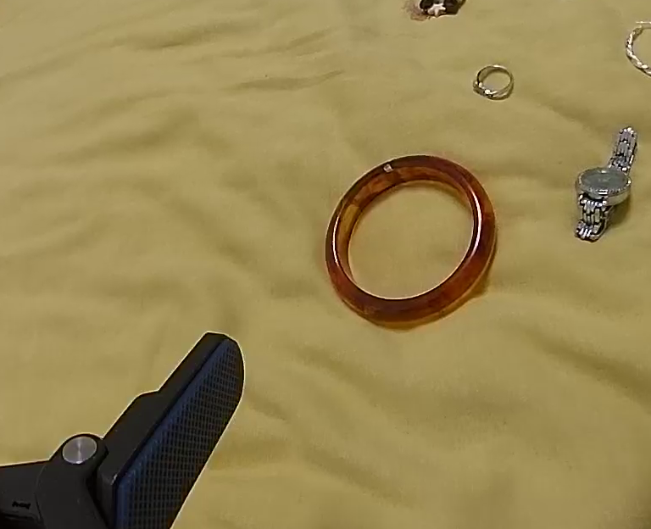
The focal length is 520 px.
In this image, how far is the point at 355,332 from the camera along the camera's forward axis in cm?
21.4

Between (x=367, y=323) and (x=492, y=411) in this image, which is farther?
(x=367, y=323)

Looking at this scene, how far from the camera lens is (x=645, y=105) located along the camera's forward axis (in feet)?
0.657

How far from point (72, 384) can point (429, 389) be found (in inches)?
7.56

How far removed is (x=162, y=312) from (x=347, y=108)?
5.54 inches

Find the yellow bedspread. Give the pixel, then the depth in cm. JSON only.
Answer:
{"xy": [197, 203], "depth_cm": 27.4}

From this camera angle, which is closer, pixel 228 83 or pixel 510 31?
pixel 510 31

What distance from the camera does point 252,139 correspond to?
27.8 cm

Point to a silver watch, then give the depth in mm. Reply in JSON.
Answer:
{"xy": [606, 185], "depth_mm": 191}

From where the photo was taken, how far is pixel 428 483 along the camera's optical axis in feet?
0.572

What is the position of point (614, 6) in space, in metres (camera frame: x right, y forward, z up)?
(0.155, 0.231, 0.143)

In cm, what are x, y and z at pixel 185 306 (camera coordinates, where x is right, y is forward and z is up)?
(-7.0, 25.1, -2.2)

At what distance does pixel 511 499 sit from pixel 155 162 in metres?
0.257

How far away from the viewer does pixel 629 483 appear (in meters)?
0.147

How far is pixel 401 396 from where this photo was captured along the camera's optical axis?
0.639 feet

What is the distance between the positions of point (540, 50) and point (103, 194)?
26.9 centimetres

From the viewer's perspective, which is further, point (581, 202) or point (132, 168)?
point (132, 168)

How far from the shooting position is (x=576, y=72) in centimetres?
22.2

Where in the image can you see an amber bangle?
(411, 240)

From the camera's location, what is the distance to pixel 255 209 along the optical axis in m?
0.259
